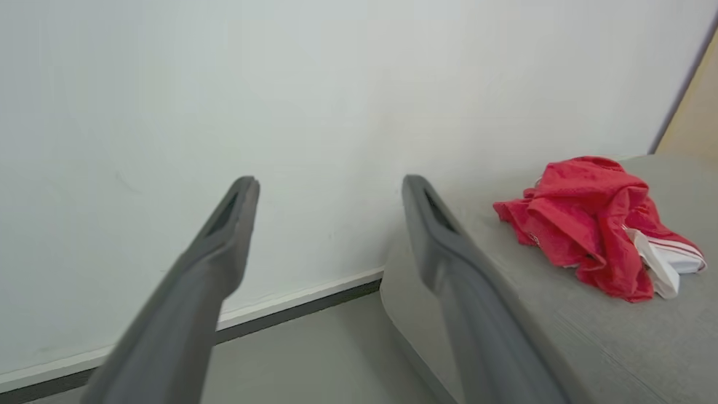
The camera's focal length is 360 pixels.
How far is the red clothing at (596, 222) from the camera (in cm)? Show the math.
Real size ≈ 14.6 cm
Opposite edges: (560, 265), (636, 177)
Size in the image = √((636 - 560)² + (265 - 177)²) = 116 px
Depth = focal length · real size / size in the image = 360 · 14.6 / 116 = 45.3 cm
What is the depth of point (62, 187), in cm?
44.3
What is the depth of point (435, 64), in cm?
65.5
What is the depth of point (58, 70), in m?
0.392
